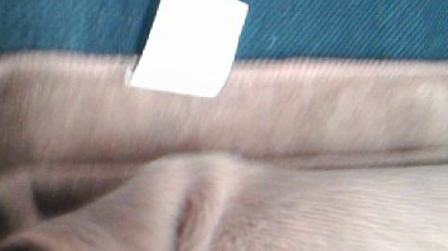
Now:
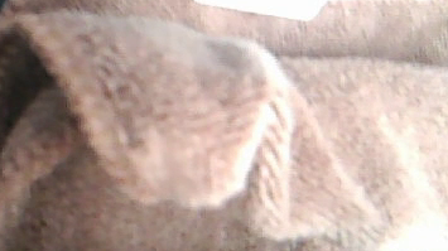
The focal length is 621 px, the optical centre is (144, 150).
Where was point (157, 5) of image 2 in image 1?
[99, 86]
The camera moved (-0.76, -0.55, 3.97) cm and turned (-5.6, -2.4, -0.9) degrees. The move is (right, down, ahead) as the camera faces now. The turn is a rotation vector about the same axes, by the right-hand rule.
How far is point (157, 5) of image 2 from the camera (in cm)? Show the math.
Same point in image 1: (99, 86)
Lens distortion: small
With the camera's turn undone = (99, 86) rotated by (5.6, 2.4, 0.9) degrees = (126, 24)
Disparity in x = 126 - 157 = -31 px
Pixels from centre = 126 - 144 = -18 px
Depth = (focal length * move right - pixels from centre * move ahead) / disparity = (621 * (-0.76) - (-18) * 3.97) / (-31) = (-471.96 - (-71.46)) / (-31) = -400.5 / (-31) = 12.9 cm
